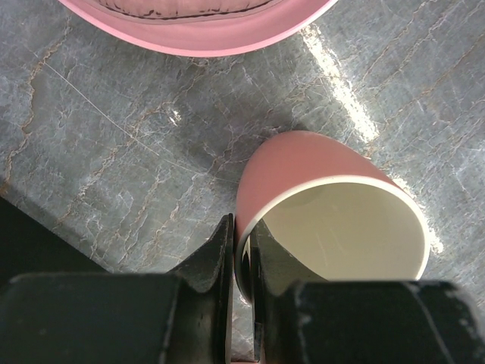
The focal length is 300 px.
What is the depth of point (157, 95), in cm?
18.5
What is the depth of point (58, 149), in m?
0.192
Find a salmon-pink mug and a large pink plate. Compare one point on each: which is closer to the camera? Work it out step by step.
Salmon-pink mug: pixel (326, 202), depth ≈ 20.2 cm
Large pink plate: pixel (236, 36), depth ≈ 15.2 cm
Comparison: 15.2 < 20.2
Closer to the camera: large pink plate
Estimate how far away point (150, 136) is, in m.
0.196
